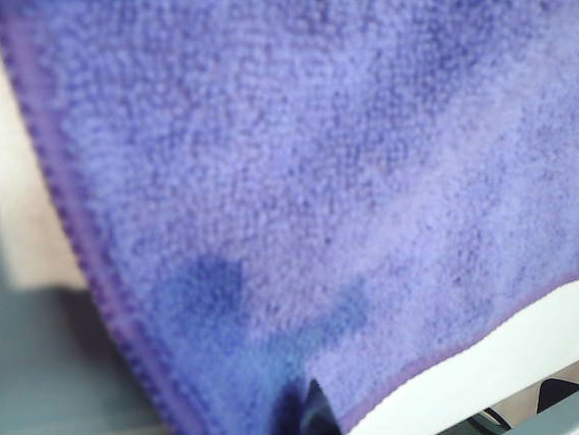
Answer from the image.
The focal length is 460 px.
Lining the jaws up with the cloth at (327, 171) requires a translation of 0.4 in right and 1.7 in up.
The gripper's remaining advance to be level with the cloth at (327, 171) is 0.7 in.
